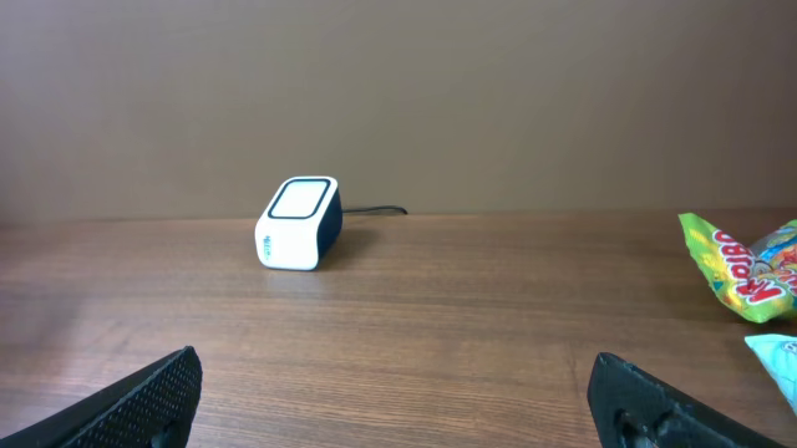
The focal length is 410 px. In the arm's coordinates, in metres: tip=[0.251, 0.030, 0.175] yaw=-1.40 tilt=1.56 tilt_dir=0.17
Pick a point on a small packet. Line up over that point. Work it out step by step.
Small packet: at (751, 275)
Going straight down, the gripper lands: below the picture
Gap right in the picture ≈ 0.302 m
Gap up in the picture ≈ 0.233 m
Picture right, in the arm's axes = (cos(yaw), sin(yaw)) = (cos(-1.40), sin(-1.40)) = (0.170, -0.985)
Picture up, in the arm's axes = (-sin(yaw), cos(yaw)) = (0.985, 0.170)
Move = gap right × picture right + gap up × picture up = 0.302 × (0.170, -0.985) + 0.233 × (0.985, 0.170) = (0.281, -0.258) m
Target = tip + move = (0.251, 0.030) + (0.281, -0.258) = (0.532, -0.228) m
Distance to move = √(0.281² + (-0.258)²) = 0.381 m
Already lined up (within 0.02 m)? 0.381 ≥ 0.02, so no
